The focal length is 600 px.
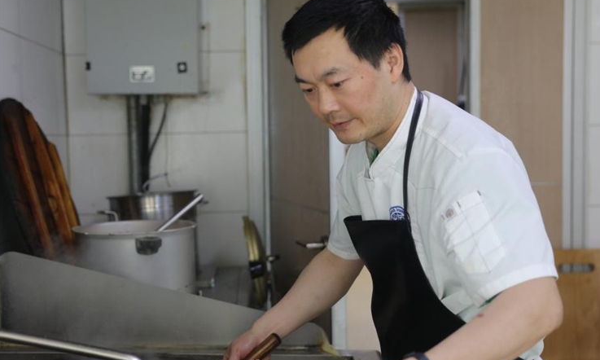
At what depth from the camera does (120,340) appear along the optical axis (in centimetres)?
140

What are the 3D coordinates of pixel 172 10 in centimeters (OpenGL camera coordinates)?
(-51, 68, -243)

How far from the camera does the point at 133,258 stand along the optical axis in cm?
157

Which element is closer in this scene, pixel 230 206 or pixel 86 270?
pixel 86 270

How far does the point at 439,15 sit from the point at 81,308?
115 inches

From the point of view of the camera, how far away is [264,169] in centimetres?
268

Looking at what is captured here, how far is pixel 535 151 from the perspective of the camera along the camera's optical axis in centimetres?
257

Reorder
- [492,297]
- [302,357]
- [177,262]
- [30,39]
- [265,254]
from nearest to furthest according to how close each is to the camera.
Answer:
[492,297]
[302,357]
[177,262]
[30,39]
[265,254]

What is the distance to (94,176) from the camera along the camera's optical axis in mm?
2601

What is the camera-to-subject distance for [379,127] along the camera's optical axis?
105cm

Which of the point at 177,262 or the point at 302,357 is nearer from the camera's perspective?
the point at 302,357

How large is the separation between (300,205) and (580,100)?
129 centimetres

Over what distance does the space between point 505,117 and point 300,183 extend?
95cm

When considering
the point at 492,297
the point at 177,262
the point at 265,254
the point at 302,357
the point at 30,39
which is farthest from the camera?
the point at 265,254

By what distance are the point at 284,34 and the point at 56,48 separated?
1.72 meters

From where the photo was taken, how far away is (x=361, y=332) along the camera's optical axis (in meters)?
2.16

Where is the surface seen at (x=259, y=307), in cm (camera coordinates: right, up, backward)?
(-15, -46, -218)

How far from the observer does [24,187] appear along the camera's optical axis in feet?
5.73

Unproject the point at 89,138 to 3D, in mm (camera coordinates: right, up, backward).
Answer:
(-901, 176, -2585)

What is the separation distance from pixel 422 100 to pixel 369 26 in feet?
0.59

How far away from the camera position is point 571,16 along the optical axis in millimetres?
2527

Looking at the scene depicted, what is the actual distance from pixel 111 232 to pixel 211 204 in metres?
0.89

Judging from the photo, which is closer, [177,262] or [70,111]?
[177,262]
